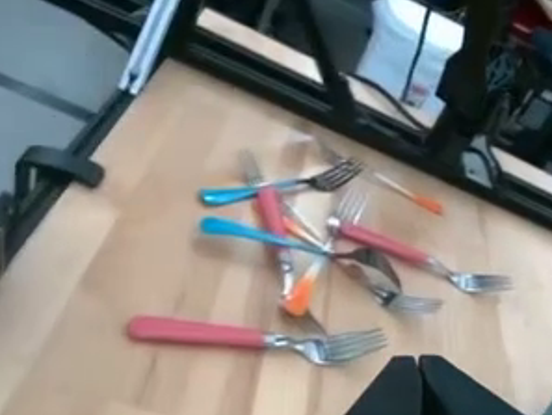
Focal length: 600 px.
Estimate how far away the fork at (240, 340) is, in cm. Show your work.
Real size: about 20.0 cm
Opposite edges: (128, 334), (379, 348)
Apparent size = sqrt((379 - 128)^2 + (348 - 334)^2) = 251 px
Depth = focal length * real size / apparent size = 600 * 20.0 / 251 = 47.8 cm
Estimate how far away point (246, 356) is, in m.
0.441
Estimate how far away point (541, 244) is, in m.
0.788
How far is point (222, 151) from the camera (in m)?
0.610
